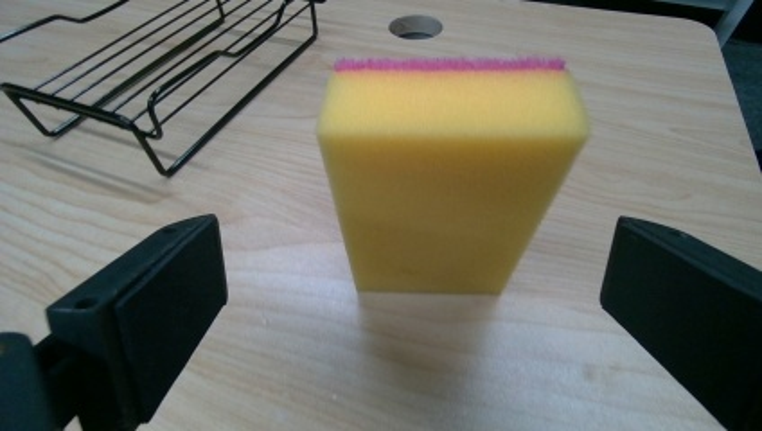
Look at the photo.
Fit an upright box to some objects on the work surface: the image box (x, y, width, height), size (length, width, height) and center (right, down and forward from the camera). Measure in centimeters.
yellow sponge: [318, 59, 270, 234], [6.7, 2.8, 10.9], [2.0, 0.1, 14.6] cm

